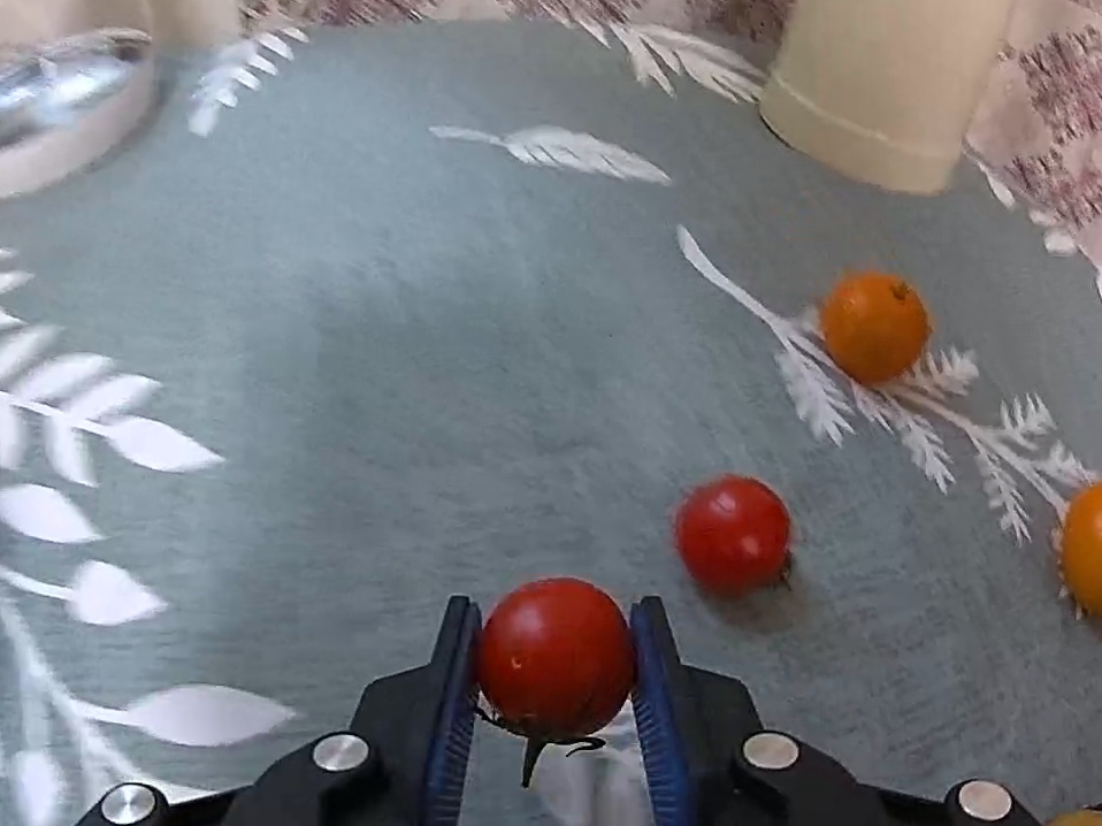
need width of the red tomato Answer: 1.0 inches
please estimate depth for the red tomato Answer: 4.2 inches
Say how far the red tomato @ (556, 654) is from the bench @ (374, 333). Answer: 5.8 inches
